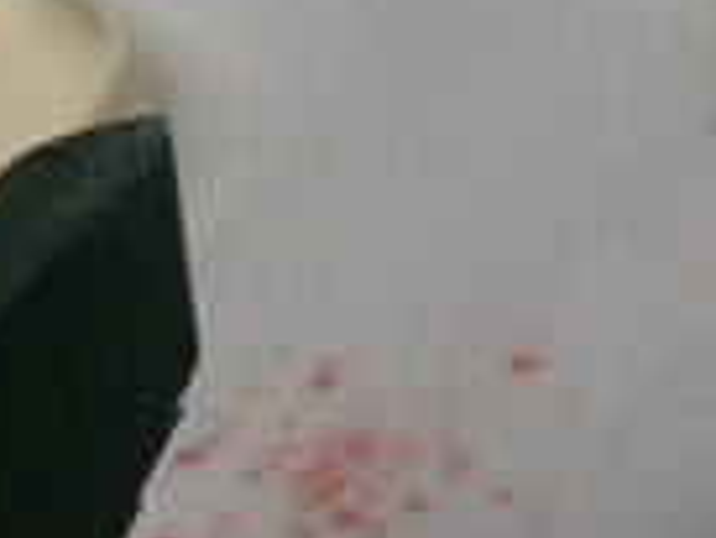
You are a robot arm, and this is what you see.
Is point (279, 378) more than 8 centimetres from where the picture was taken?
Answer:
Yes
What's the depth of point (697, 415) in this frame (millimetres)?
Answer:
Point (697, 415) sits about 150 millimetres away.
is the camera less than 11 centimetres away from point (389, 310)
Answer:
No
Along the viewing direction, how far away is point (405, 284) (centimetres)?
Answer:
18.5 centimetres, roughly.
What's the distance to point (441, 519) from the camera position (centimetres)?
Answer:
Depth: 15.8 centimetres.
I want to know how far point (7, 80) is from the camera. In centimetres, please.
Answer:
Roughly 26.0 centimetres.
